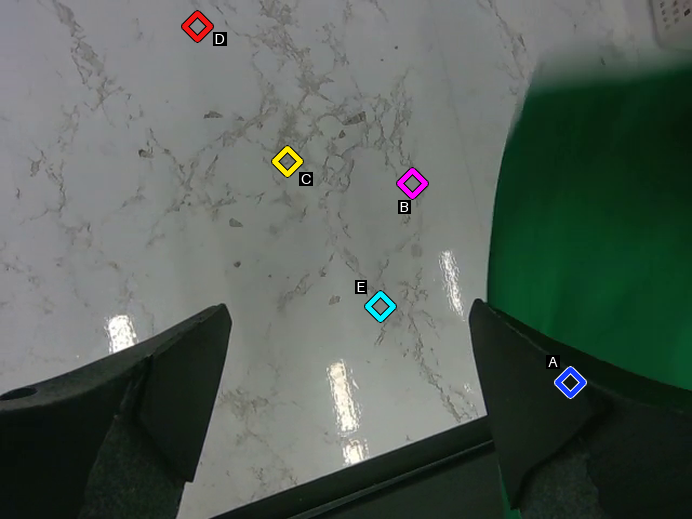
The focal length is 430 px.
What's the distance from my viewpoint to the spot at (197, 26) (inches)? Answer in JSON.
{"estimate_in": 13.8}
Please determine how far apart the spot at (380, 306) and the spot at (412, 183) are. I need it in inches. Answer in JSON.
{"estimate_in": 4.8}
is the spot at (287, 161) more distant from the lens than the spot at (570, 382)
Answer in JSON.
{"estimate": true}
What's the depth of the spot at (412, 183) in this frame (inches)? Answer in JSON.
{"estimate_in": 15.9}
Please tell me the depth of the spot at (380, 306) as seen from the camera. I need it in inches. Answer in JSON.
{"estimate_in": 14.9}
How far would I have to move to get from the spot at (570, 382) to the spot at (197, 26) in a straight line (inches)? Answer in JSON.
{"estimate_in": 15.2}
